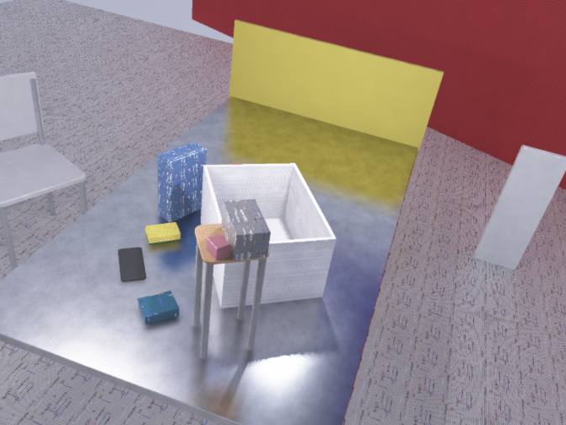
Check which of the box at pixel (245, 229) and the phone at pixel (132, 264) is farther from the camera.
The phone.

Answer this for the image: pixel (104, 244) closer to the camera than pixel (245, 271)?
No.

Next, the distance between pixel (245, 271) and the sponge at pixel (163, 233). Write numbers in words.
Forty-two centimetres.

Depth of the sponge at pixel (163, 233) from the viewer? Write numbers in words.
One hundred sixty-one centimetres.

